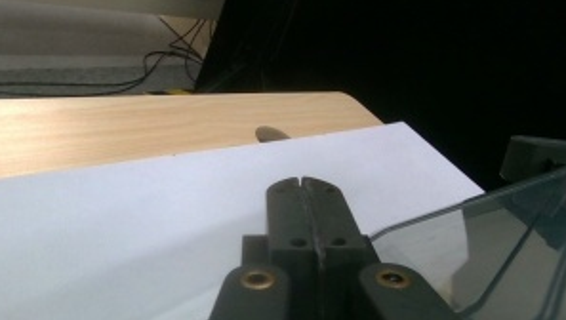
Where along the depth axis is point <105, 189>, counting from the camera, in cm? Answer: 25.0
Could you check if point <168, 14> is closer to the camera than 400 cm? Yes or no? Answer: Yes
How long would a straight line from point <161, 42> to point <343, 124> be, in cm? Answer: 171.1
